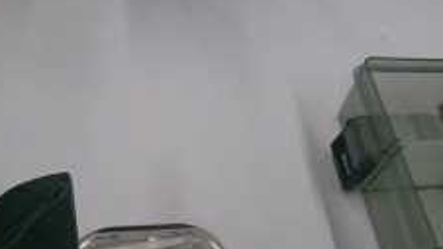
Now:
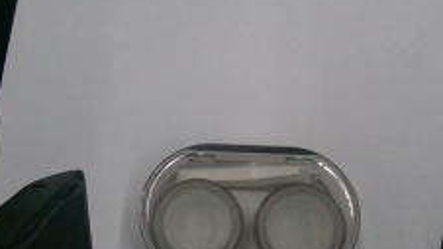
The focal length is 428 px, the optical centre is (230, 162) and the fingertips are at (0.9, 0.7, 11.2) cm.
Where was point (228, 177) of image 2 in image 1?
out of view
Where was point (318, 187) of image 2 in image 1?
out of view
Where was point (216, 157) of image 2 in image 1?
[119, 237]
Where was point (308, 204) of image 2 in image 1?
out of view
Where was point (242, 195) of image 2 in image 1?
out of view
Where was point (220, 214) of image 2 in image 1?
out of view
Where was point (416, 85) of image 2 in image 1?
[270, 173]
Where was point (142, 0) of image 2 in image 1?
[55, 123]
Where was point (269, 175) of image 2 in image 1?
[161, 246]
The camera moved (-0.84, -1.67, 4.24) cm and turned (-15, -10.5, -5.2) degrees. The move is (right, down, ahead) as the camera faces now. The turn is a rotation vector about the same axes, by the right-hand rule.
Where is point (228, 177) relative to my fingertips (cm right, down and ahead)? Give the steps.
Match in image 1: out of view, so can't triangulate
Depth ≈ 12.7 cm
Right of the camera = (x − centre x) × depth / focal length = (228 − 230) × 12.7 / 428 = -0.1 cm
Down from the camera = (y − centre y) × depth / focal length = (177 − 162) × 12.7 / 428 = 0.4 cm
Offset = (right, down, depth) − fingertips = (-0.1, 0.4, 12.7) − (0.9, 0.7, 11.2) = (-1.0, -0.3, 1.5) cm
Between the fingers? maybe
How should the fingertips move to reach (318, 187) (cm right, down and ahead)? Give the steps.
Match in image 1: out of view, so can't triangulate
Depth ≈ 12.6 cm
Right of the camera = (x − centre x) × depth / focal length = (318 − 230) × 12.6 / 428 = 2.6 cm
Down from the camera = (y − centre y) × depth / focal length = (187 − 162) × 12.6 / 428 = 0.7 cm
Offset = (right, down, depth) − fingertips = (2.6, 0.7, 12.6) − (0.9, 0.7, 11.2) = (1.7, 0.0, 1.4) cm
Between the fingers? maybe
